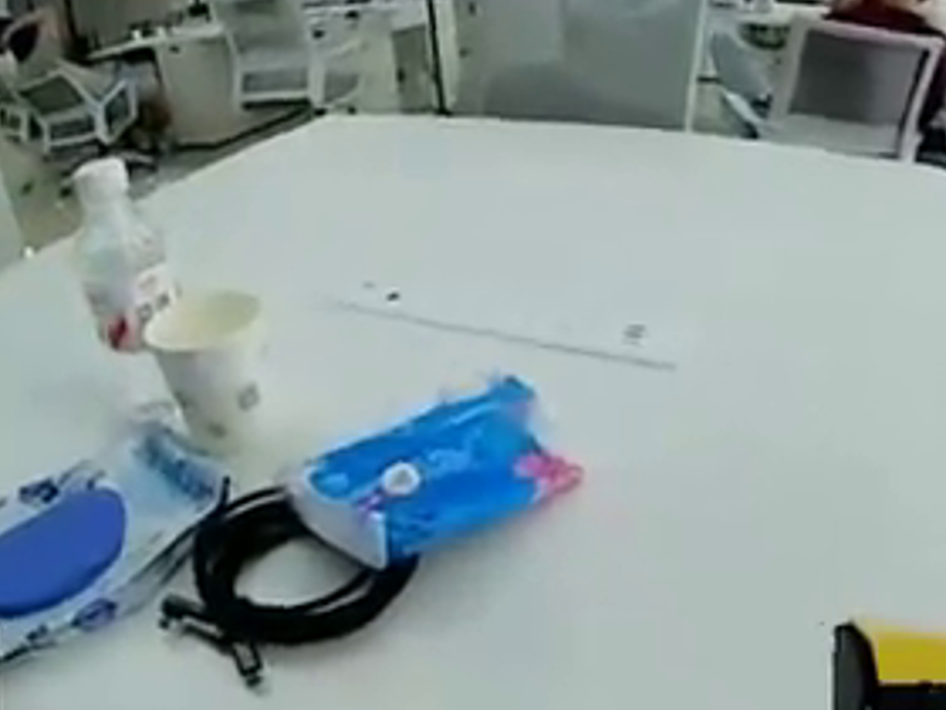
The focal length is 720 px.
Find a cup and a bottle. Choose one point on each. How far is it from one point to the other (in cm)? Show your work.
Cup: at (207, 336), depth ≈ 43.2 cm
Bottle: at (123, 268), depth ≈ 41.5 cm
Offset in the image plane ≈ 6.6 cm
Depth offset = 43.2 - 41.5 = 1.7 cm
Distance = sqrt(offset in the image plane^2 + depth offset^2) = sqrt(6.6^2 + 1.7^2) = 6.8 cm
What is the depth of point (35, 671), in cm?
28.9
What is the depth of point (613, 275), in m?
0.601
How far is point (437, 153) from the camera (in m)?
0.995
